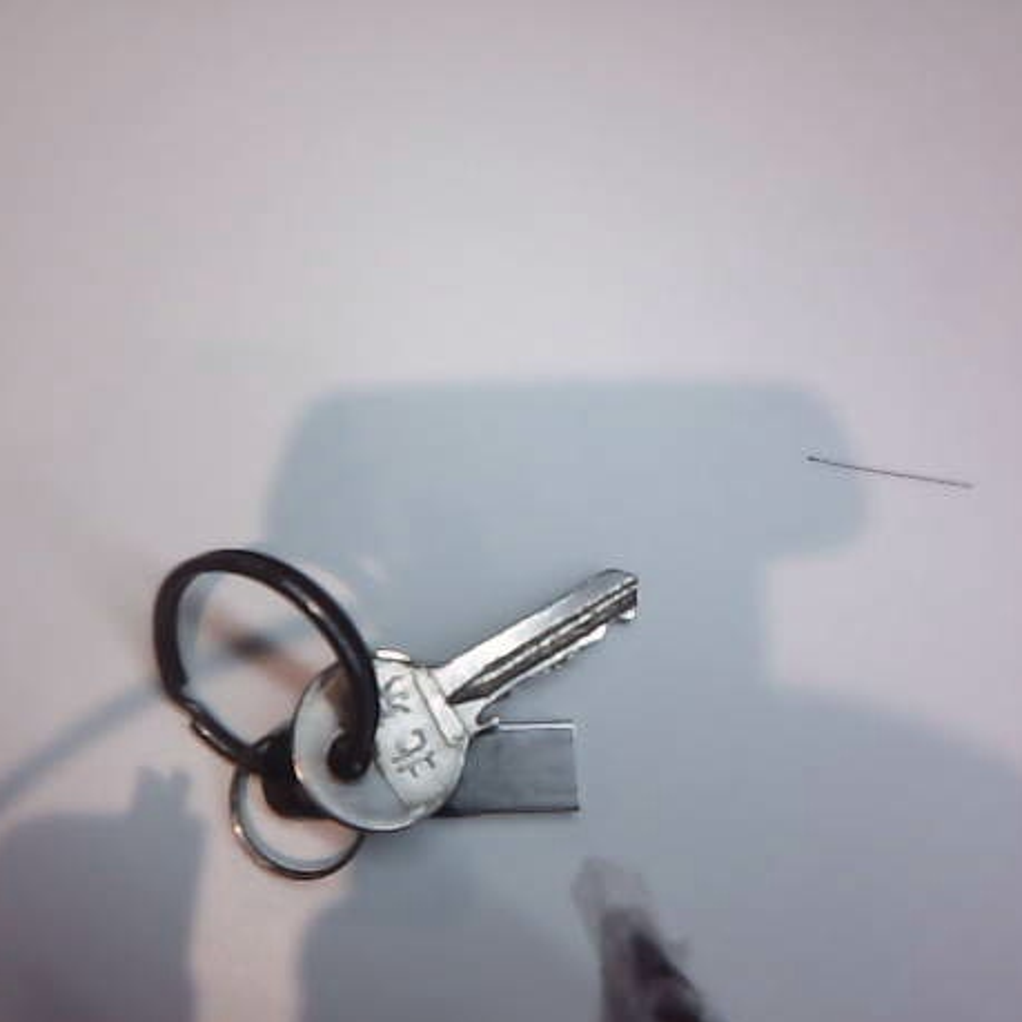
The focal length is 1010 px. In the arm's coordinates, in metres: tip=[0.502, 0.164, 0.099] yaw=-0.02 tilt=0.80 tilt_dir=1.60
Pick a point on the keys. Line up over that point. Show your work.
Keys: at (386, 718)
Where the gripper would land: (346, 878)
Offset right in the picture ≈ 0.006 m
Offset up in the picture ≈ 0.022 m
Picture right, in the arm's axes = (cos(yaw), sin(yaw)) = (cos(-0.02), sin(-0.02)) = (1.000, -0.020)
Picture up, in the arm's axes = (-sin(yaw), cos(yaw)) = (0.020, 1.000)
Move = offset right · picture right + offset up · picture up = 0.006 · (1.000, -0.020) + 0.022 · (0.020, 1.000) = (0.006, 0.022) m
Target = tip + move = (0.502, 0.164) + (0.006, 0.022) = (0.508, 0.186) m
Distance to move = √(0.006² + 0.022²) = 0.023 m
Lined up already (within 0.02 m)? 0.023 ≥ 0.02, so no
